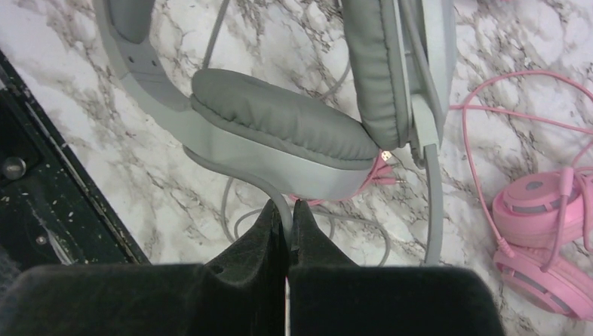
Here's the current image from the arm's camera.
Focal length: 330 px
<question>How far does the camera sit from the padded cup at x=283, y=126? Report lengths in meters. Tell me briefly.</question>
<answer>Maybe 0.154 m.</answer>
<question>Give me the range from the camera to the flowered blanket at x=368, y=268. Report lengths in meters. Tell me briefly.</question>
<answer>There isn't a flowered blanket in this view.</answer>
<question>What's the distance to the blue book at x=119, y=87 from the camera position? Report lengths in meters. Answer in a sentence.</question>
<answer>I can't answer that: there isn't a blue book in the photo.</answer>
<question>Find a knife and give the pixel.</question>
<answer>I can't find the knife in this picture.</answer>
